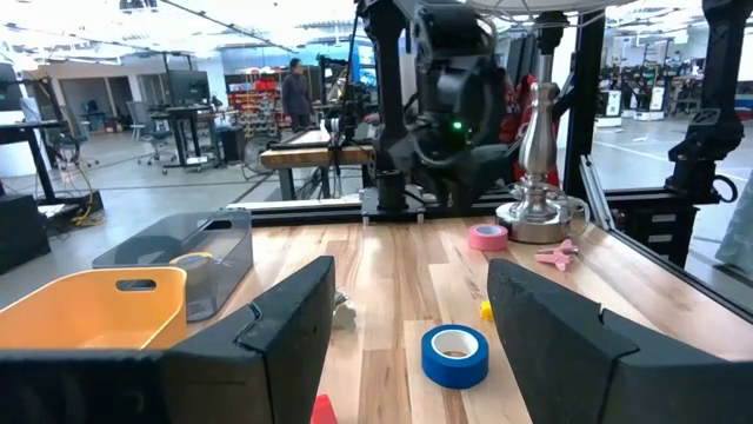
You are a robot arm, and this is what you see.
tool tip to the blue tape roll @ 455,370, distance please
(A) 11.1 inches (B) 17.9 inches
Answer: A
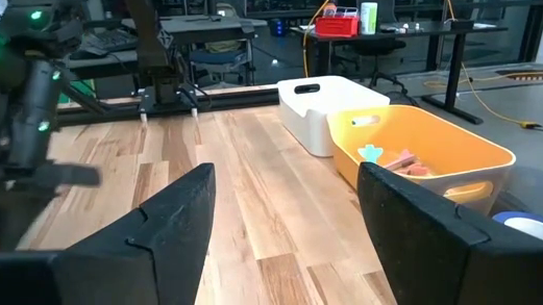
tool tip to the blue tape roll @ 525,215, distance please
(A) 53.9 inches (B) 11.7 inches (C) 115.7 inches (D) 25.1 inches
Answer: B
